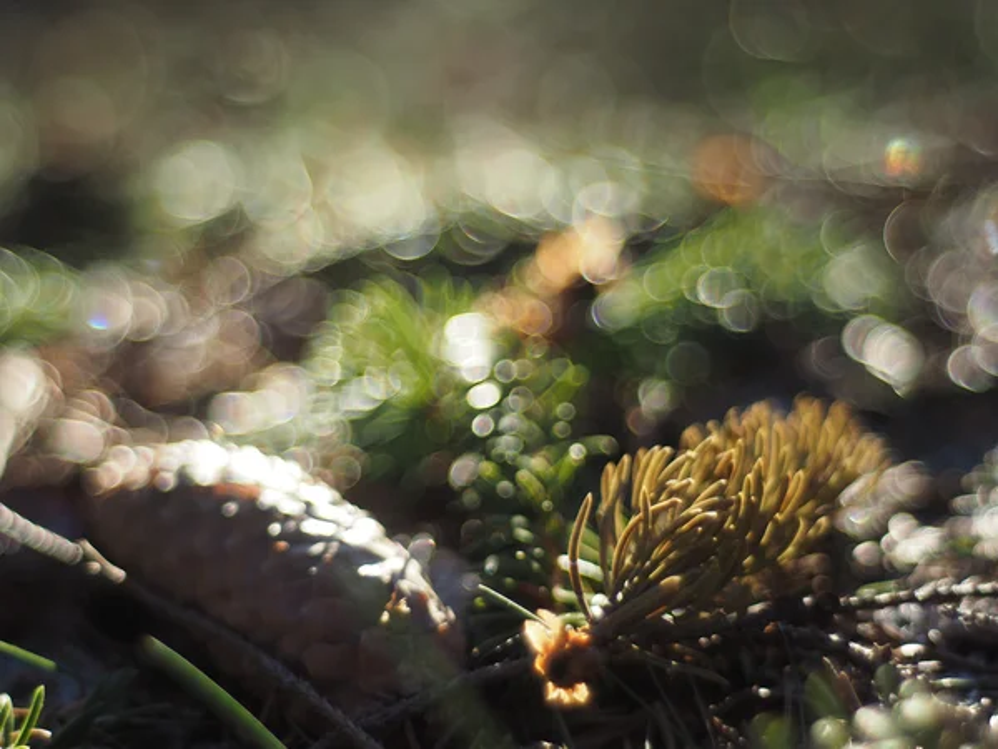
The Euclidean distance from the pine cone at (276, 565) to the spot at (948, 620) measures 10.7 centimetres.
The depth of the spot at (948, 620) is 21.9 centimetres.
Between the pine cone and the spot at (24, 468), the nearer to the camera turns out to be the pine cone.
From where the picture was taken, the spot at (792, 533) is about 22.0 centimetres away.
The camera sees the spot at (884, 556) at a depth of 24.3 centimetres.
